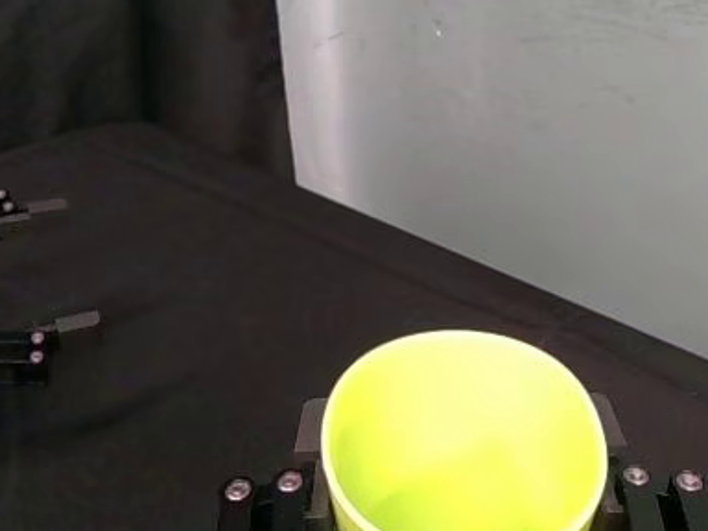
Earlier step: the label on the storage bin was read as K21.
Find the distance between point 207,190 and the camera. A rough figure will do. 0.66 m
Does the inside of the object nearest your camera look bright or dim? It looks very bright, almost overexposed in places.
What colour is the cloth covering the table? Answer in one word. Black
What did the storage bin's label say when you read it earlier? The storage bin's label said K21.
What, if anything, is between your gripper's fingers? A yellow-green cup is held between the gripper's fingers.
